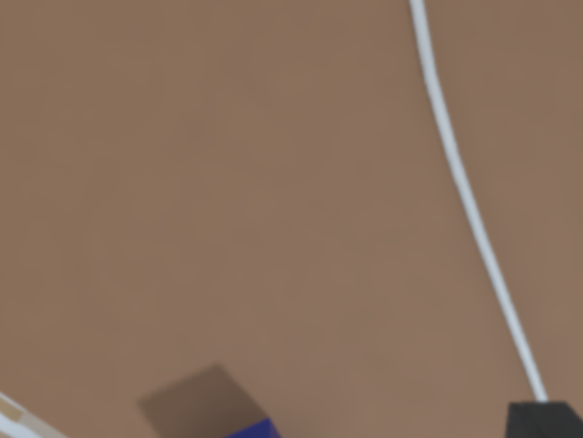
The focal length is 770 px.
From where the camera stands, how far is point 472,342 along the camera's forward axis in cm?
38.0

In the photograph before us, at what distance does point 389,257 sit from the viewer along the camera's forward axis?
36.6cm

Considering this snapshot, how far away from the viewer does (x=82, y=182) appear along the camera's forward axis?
0.350 meters

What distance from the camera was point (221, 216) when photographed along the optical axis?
1.170 ft

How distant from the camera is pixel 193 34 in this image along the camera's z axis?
33.5cm

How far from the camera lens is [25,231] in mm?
355

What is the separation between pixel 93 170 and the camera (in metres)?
0.349
